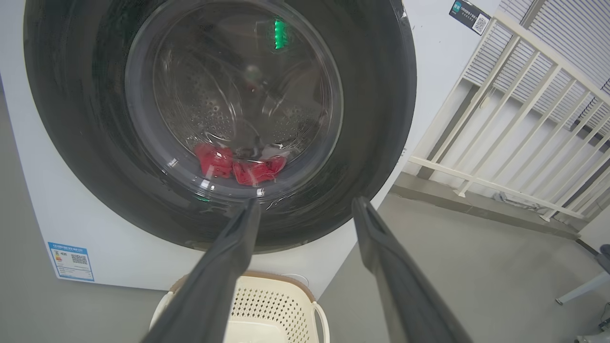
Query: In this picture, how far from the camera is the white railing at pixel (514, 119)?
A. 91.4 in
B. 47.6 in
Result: B.
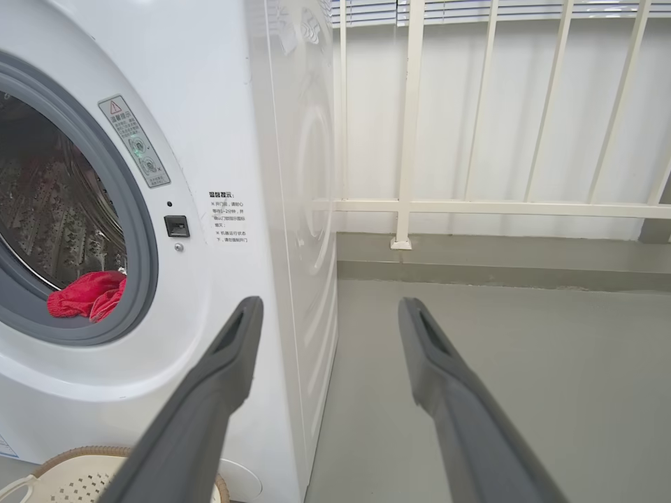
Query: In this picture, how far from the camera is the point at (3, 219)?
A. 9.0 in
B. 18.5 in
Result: B.
